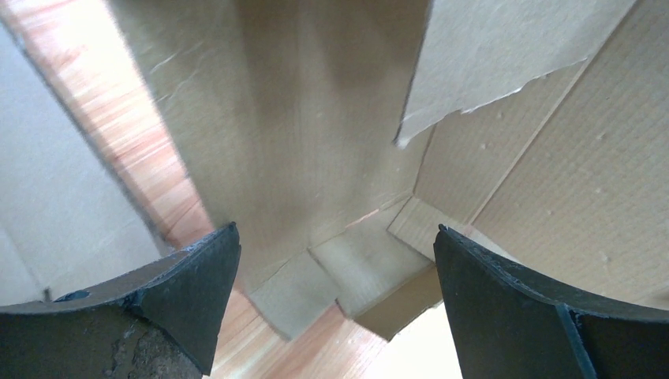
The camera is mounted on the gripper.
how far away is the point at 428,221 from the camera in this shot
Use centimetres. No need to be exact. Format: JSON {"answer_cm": 25}
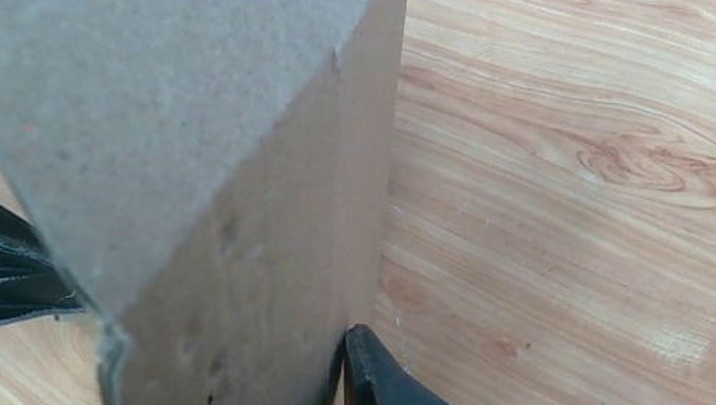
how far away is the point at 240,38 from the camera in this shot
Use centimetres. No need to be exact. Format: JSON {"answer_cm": 8}
